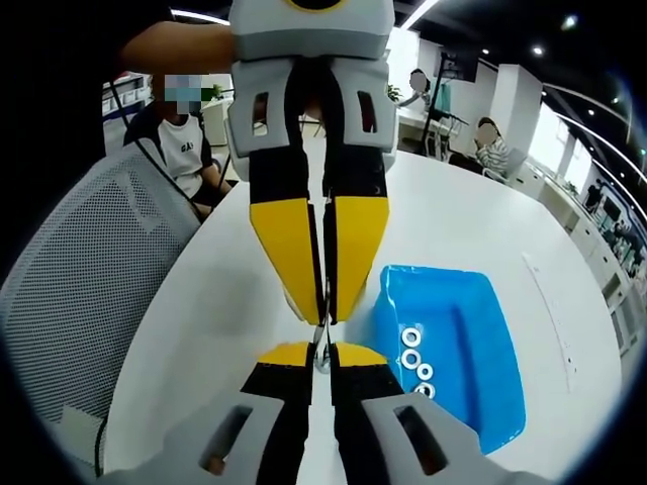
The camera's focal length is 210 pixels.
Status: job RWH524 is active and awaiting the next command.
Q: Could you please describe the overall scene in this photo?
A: A gripper with grey, black and yellow fingers is working above a white table in a bright indoor workspace. A blue tray on the table holds several metal rings, and a grey mesh chair stands at the left. A few people are in the background, along with white counters and ceiling lights.
Q: So how far away from us is the container near x=475, y=332 in this picture, in cm? Return JSON.
A: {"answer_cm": 16.4}
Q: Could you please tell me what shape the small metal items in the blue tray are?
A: Round rings with central holes.
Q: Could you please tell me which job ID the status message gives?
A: The job ID given is RWH524.
Q: What's the depth to point x=211, y=133, in cm? Return JSON.
A: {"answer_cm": 262.2}
